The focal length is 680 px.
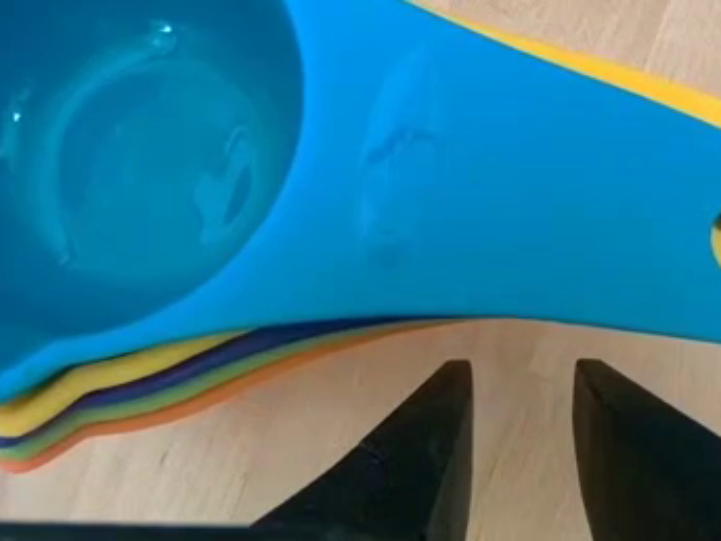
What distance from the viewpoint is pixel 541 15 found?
156 millimetres

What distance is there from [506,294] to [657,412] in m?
0.024

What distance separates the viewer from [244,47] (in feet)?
0.347

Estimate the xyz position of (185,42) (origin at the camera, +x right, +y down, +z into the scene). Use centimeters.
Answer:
(-2.7, -3.6, 11.1)

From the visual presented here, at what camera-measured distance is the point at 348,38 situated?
3.57 inches

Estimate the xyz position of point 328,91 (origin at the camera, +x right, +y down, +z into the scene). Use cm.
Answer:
(-0.4, -2.3, 8.9)

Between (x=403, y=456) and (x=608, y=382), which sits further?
(x=608, y=382)

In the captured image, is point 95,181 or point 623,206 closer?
point 623,206

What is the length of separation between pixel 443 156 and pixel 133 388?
0.164 ft

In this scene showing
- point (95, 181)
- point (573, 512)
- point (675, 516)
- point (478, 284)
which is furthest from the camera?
point (573, 512)

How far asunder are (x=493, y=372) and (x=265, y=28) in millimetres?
85

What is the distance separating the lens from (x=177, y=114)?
0.111 meters

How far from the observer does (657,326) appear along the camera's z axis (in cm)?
9.0

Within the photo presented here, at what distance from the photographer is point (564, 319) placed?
89mm

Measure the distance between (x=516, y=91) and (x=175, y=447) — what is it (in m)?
0.106

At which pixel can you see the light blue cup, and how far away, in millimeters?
(202, 158), 110 millimeters

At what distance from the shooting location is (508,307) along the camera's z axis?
0.287 feet

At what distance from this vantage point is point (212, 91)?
0.362ft
